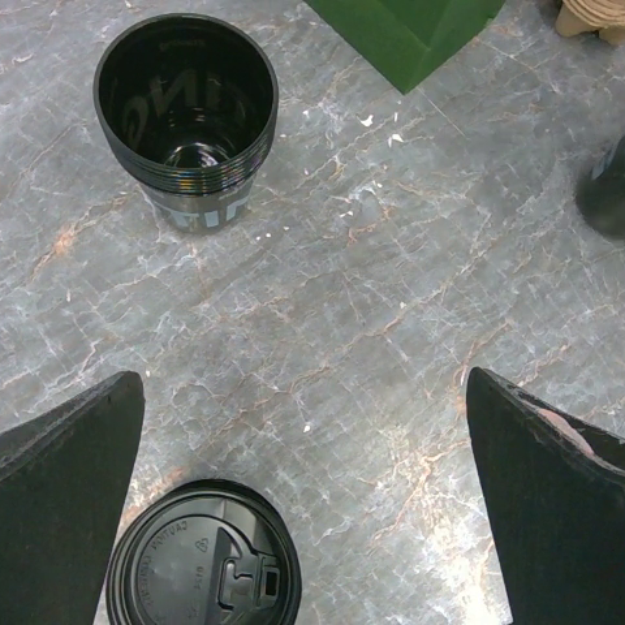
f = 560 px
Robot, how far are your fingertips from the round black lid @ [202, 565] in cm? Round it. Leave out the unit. 17
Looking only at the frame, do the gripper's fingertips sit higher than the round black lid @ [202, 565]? yes
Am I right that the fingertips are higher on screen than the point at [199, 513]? yes
